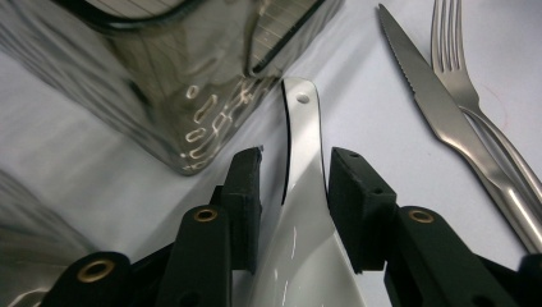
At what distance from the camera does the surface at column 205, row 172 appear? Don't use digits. five inches
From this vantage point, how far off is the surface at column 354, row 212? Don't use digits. three inches
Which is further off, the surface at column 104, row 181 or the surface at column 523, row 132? the surface at column 523, row 132
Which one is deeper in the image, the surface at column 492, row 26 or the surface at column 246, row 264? the surface at column 492, row 26
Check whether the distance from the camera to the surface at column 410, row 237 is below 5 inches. yes
